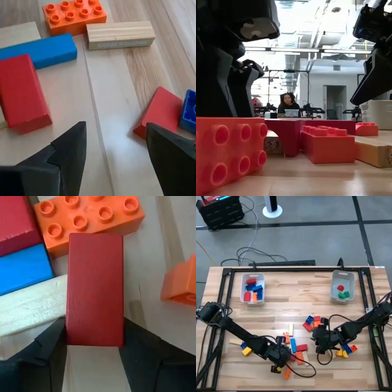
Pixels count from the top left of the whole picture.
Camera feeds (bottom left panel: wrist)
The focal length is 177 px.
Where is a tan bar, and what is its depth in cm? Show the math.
Pixel: (26, 305)
Endpoints: (25, 288), (38, 325)
Span in pixels = √((38 − 25)² + (325 − 288)²) = 39 px
True span ≈ 2.4 cm
Distance from the camera = focal length × true span ÷ span in pixels = 177 × 2.4 ÷ 39 = 10.9 cm
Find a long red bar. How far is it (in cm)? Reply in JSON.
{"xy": [95, 282], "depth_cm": 8.8}
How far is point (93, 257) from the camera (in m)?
0.089
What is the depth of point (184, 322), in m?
0.113
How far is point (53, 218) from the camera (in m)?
0.104
